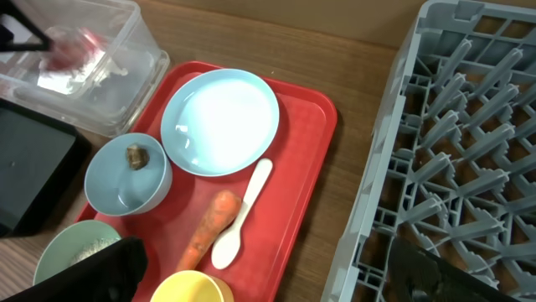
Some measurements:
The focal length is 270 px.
Would a person facing the camera need to reach to their left to get the pale blue bowl at <126, 191>?
no

Relative to the red tray at <164, 226>, is steering to the right a move away from or toward it?
away from

